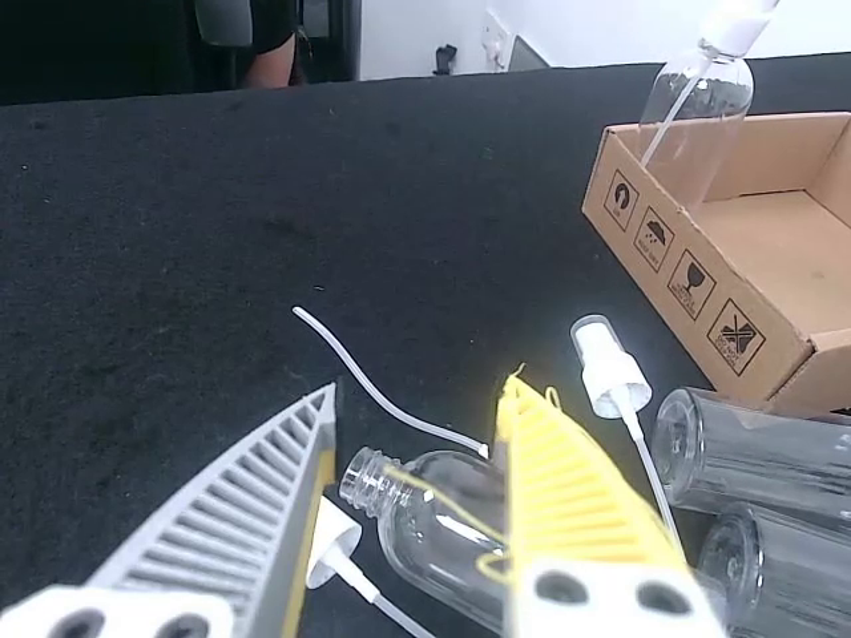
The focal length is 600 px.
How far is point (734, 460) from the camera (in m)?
0.21
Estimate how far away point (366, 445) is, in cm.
23.7
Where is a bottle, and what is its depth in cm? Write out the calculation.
Position in the image: (698, 103)
Endpoints: (660, 72), (747, 111)
Apparent size = √((747 − 660)² + (111 − 72)²) = 95 px
Actual size ≈ 4.5 cm
Distance from the camera = focal length × actual size / apparent size = 600 × 4.5 / 95 = 28.4 cm
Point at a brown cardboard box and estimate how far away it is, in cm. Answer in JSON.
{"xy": [754, 238], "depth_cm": 34.7}
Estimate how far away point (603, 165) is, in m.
0.33
